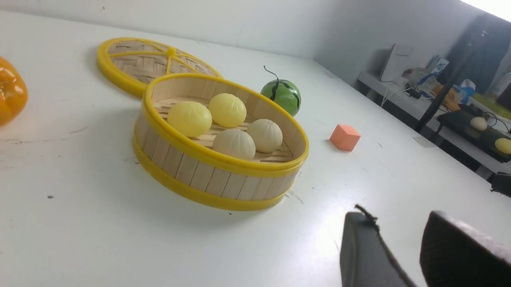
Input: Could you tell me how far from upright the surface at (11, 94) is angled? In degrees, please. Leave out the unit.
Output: 36
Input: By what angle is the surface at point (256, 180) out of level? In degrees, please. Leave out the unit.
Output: 89
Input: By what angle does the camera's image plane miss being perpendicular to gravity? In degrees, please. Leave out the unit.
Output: 62
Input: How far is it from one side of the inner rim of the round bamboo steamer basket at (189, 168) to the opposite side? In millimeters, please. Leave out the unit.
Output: 213
